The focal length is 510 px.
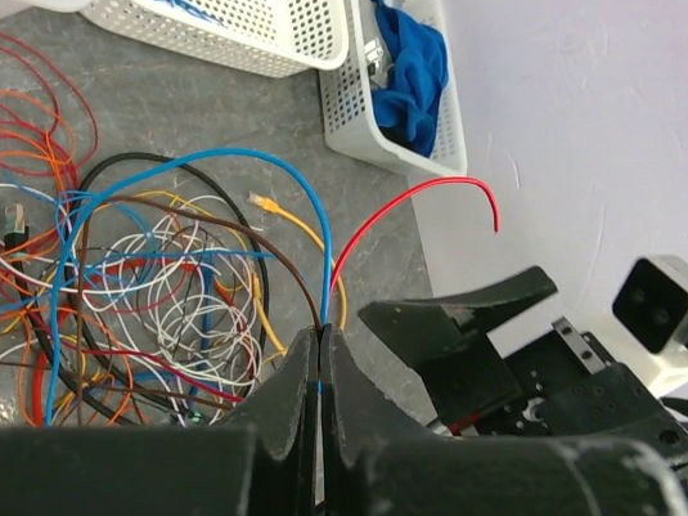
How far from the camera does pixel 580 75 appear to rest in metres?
0.743

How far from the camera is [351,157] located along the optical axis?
750mm

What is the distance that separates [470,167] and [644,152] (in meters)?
0.249

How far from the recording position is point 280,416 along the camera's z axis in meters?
0.080

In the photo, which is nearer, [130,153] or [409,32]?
[130,153]

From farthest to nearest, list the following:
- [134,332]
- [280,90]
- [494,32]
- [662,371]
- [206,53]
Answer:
[494,32], [280,90], [206,53], [134,332], [662,371]

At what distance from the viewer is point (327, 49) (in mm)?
640

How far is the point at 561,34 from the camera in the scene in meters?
0.754

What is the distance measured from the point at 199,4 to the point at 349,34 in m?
0.185

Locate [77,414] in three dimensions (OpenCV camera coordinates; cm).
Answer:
(-20.6, 12.1, 37.7)

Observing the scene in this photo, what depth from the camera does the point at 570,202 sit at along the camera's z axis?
76.1 centimetres

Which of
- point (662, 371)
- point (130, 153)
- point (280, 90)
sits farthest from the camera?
point (280, 90)

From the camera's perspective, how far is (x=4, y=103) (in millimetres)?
389

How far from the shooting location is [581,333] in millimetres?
292

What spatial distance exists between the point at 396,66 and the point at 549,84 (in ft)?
0.825

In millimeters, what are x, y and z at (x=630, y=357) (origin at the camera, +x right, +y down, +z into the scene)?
(156, 54, 276)

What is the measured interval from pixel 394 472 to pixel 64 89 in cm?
49.5

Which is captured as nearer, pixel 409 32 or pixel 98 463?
pixel 98 463

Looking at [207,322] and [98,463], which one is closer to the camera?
[98,463]

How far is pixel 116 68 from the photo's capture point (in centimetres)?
47.3

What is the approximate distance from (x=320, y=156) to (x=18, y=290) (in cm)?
42.5

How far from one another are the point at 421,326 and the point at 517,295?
61 mm

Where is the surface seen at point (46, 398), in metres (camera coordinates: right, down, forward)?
(-0.223, 0.105, 0.364)
